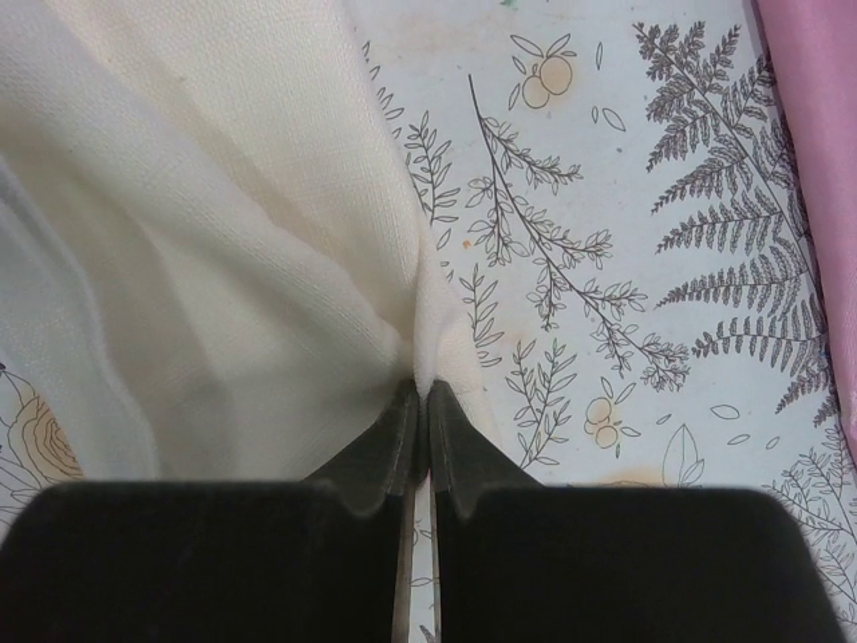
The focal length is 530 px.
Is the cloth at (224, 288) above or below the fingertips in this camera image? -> The cloth at (224, 288) appears above the fingertips in the camera image.
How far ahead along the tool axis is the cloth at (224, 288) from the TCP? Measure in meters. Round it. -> 0.01 m more.
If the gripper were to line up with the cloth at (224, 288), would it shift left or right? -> Left.
